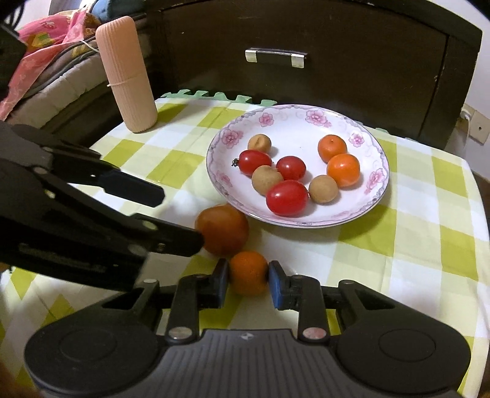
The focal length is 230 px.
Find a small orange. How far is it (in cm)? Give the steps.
Location: (249, 277)
Edge pixels: (248, 250), (248, 296)
Apparent size = 296 - 250 = 46 px
Real size ≈ 2.9 cm
Depth = focal length · real size / apparent size = 230 · 2.9 / 46 = 14.5 cm
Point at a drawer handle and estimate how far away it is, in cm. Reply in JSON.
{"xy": [275, 56], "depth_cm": 26.4}
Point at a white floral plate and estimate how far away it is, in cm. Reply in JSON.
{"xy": [375, 196], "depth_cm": 17.3}
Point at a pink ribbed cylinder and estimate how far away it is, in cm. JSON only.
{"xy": [128, 76], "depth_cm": 24.5}
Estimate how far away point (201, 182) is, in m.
0.248
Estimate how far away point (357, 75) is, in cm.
24.1
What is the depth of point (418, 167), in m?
0.225
